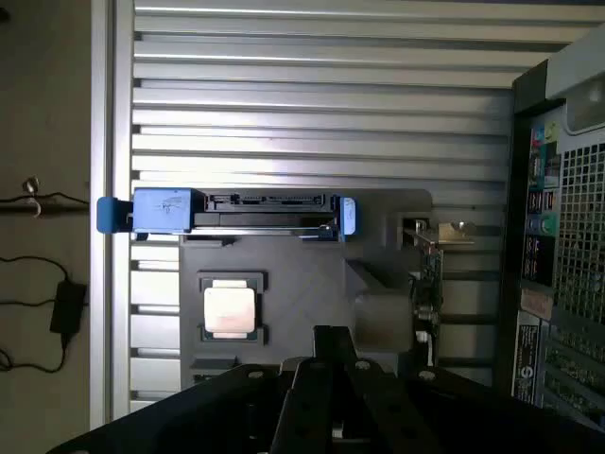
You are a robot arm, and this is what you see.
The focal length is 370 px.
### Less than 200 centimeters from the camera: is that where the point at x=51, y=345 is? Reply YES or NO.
YES

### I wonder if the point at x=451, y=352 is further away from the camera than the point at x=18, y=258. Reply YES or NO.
NO

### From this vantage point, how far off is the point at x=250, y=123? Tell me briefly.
Approximately 32.1 centimeters.

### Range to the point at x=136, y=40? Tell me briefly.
32.6 centimeters from the camera.

